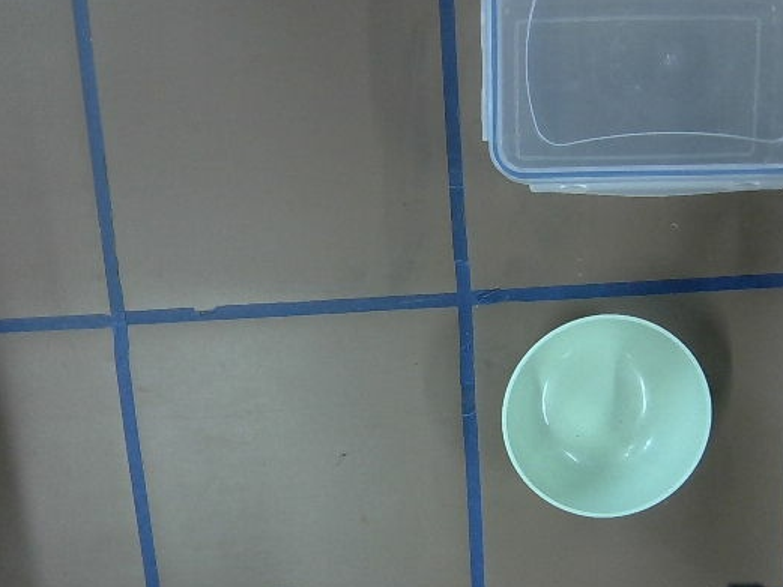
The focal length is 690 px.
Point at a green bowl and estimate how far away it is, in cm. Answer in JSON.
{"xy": [606, 413], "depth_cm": 50.2}
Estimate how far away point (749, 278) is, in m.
0.491
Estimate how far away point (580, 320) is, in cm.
44.6
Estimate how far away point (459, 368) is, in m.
0.502
